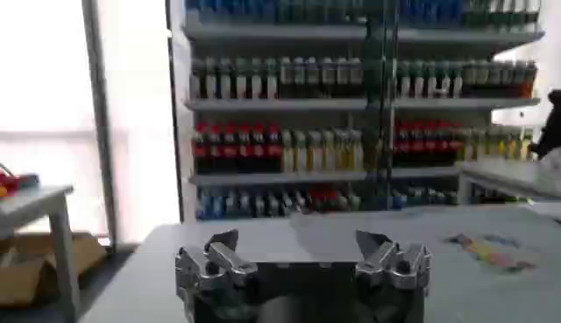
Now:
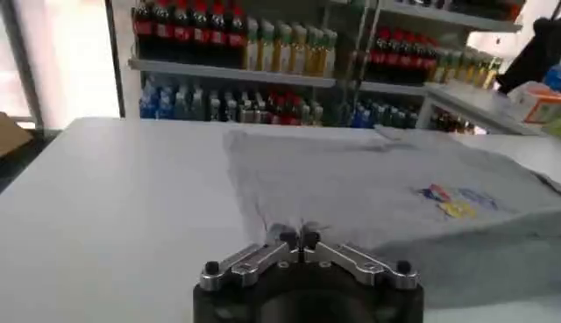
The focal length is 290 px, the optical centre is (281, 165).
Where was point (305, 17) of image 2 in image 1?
[332, 122]
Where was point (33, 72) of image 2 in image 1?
[114, 196]
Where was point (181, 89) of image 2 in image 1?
[230, 197]
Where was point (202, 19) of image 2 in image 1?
[246, 139]
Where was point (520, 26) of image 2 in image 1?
[538, 99]
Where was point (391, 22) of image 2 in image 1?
[409, 115]
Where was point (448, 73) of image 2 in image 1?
[477, 150]
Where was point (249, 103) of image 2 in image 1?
[290, 201]
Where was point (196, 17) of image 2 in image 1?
[241, 137]
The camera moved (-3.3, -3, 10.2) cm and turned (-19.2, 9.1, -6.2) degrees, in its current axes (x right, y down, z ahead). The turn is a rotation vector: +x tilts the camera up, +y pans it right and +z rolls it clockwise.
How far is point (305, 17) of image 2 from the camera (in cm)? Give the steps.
Same point in image 1: (332, 122)
Lens distortion: small
Corrected for the turn = (332, 122) rotated by (19.2, -9.1, 6.2) degrees = (298, 19)
Parallax in x = 298 - 305 = -7 px, too small to triangulate
Depth by eye ≈ 155.2 cm
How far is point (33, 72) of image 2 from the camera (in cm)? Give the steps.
Same point in image 1: (114, 196)
Lens distortion: small
Corrected for the turn = (114, 196) rotated by (19.2, -9.1, 6.2) degrees = (41, 71)
Parallax in x = 41 - 33 = 8 px, too small to triangulate
Depth by eye ≈ 163.6 cm
